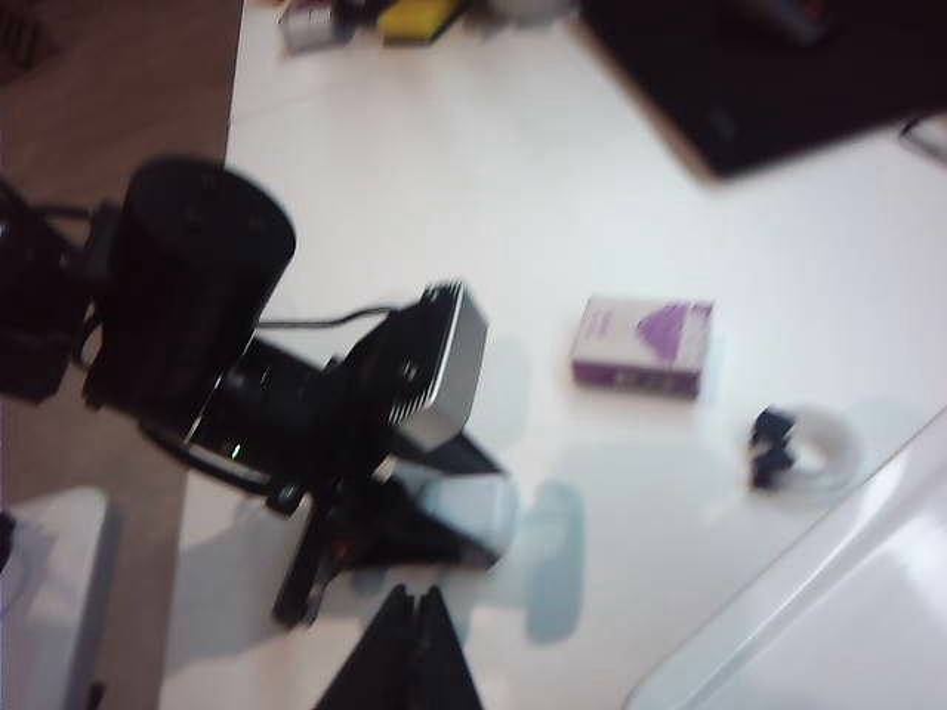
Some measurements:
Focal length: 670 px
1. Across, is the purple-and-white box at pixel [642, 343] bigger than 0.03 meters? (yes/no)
yes
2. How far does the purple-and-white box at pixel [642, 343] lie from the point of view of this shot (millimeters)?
Maybe 390 millimeters.
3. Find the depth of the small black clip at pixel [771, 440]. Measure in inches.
The small black clip at pixel [771, 440] sits about 13.6 inches away.
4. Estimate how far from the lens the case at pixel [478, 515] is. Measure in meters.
Depth: 0.352 meters.
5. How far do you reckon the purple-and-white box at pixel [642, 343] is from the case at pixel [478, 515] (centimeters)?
~13.6 centimeters
